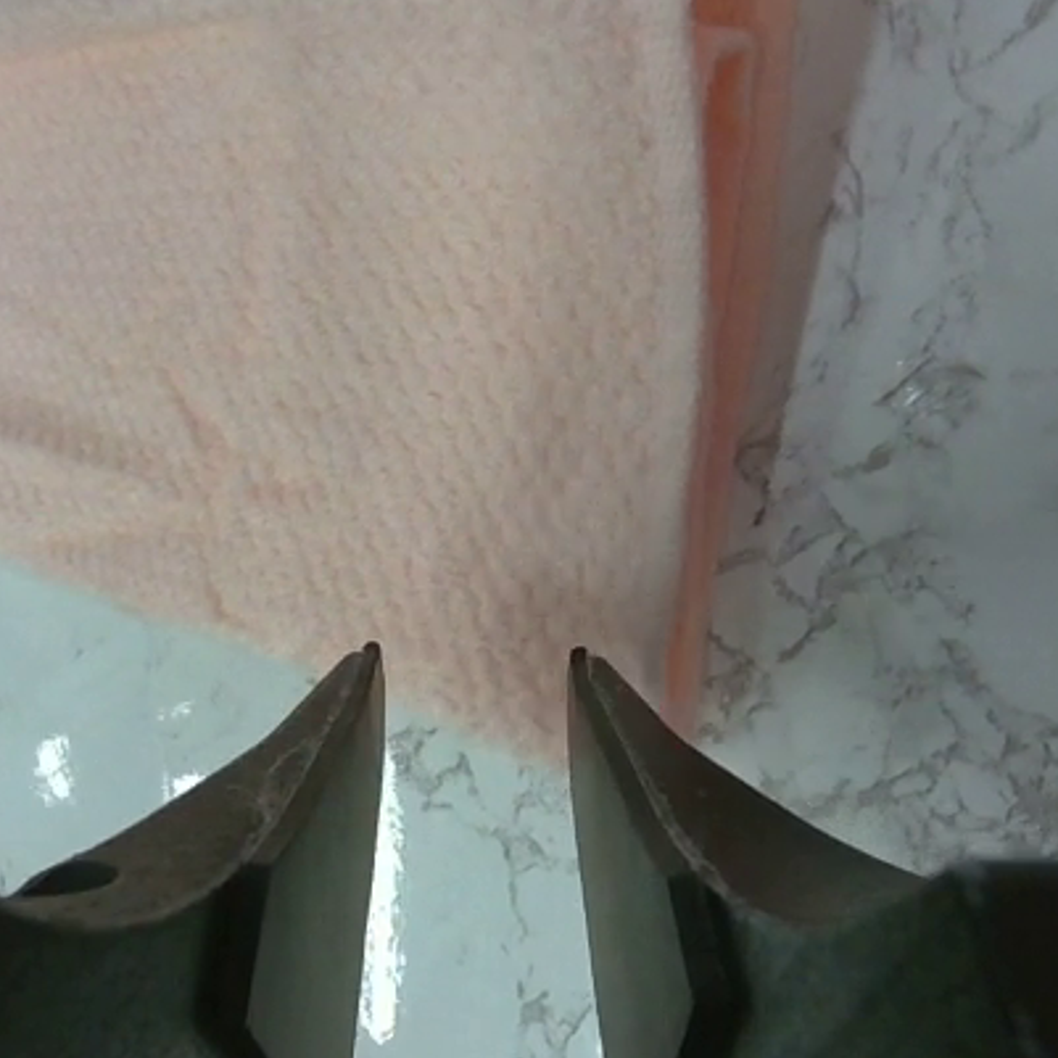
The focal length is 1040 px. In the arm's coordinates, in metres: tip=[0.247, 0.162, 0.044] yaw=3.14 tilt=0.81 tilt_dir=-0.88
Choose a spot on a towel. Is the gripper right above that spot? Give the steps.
Towel: at (275, 270)
Going straight down, the gripper lands at: (535, 641)
Gap right in the image ≈ -0.049 m
Gap up in the image ≈ 0.057 m
Image right, in the arm's axes = (cos(yaw), sin(yaw)) = (cos(3.14), sin(3.14)) = (-1.000, 0.002)
Image up, in the arm's axes = (-sin(yaw), cos(yaw)) = (-0.002, -1.000)
Move = gap right · image right + gap up · image up = -0.049 · (-1.000, 0.002) + 0.057 · (-0.002, -1.000) = (0.049, -0.057) m
Target = tip + move = (0.247, 0.162) + (0.049, -0.057) = (0.296, 0.105) m
Distance to move = √(0.049² + (-0.057)²) = 0.075 m
Lined up (within 0.02 m)? 0.075 ≥ 0.02, so no
